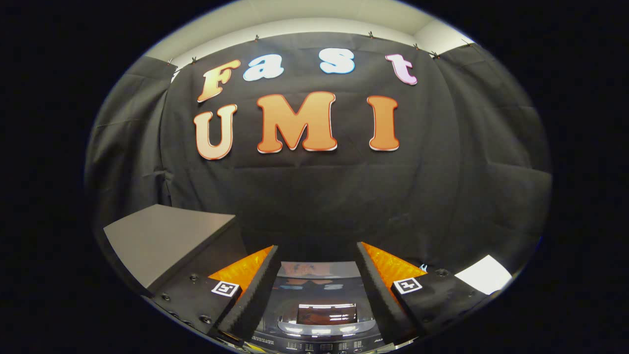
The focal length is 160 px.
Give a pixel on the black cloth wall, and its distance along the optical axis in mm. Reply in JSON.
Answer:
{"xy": [314, 197], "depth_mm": 766}

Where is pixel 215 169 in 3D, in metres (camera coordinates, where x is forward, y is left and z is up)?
(0.752, 0.547, 0.048)

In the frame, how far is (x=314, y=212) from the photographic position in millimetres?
781

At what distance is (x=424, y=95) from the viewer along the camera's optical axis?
0.659 metres

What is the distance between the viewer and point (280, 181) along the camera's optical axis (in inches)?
29.64

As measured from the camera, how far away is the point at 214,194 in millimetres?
781

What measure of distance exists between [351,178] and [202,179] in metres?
0.838

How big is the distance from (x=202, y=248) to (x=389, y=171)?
815 millimetres

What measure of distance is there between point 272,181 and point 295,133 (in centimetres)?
27.9

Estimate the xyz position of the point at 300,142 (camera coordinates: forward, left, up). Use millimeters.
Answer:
(714, 66, 183)

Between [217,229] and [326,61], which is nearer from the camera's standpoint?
[217,229]

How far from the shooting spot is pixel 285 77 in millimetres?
669

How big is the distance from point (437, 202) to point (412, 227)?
24.3 cm

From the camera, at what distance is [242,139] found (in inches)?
28.12

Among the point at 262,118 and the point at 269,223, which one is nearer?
the point at 262,118

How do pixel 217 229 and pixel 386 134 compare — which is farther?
pixel 386 134

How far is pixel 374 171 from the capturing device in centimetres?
74.1

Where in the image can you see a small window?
(326, 313)

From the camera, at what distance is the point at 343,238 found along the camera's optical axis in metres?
0.807
